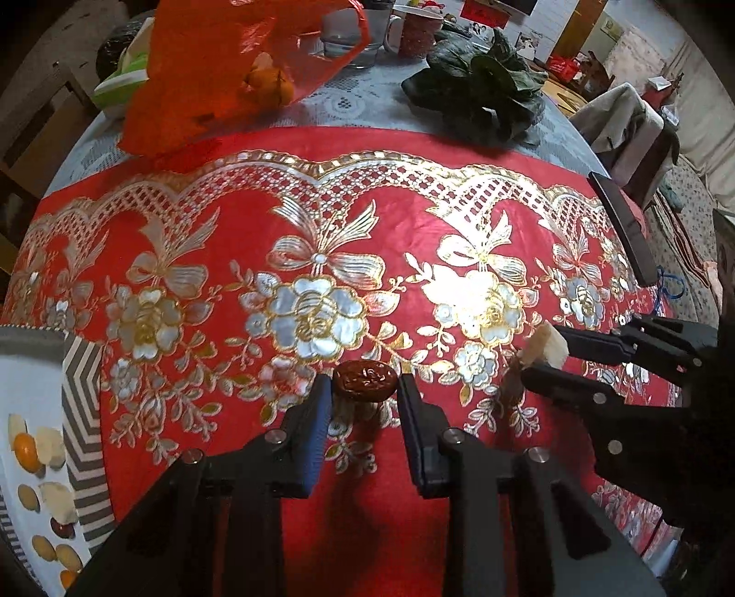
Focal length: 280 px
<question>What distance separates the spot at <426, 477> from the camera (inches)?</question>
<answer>Its depth is about 2.6 inches.</answer>
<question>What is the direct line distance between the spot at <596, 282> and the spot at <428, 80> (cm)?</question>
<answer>27.0 centimeters or so.</answer>
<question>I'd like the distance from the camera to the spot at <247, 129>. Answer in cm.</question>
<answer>I'd estimate 19.9 centimeters.</answer>
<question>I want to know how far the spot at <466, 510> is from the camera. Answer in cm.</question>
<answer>Close to 5.0 centimeters.</answer>
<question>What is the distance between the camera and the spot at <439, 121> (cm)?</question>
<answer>Approximately 23.7 centimeters.</answer>
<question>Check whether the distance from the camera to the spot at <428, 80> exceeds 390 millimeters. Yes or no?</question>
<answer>no</answer>
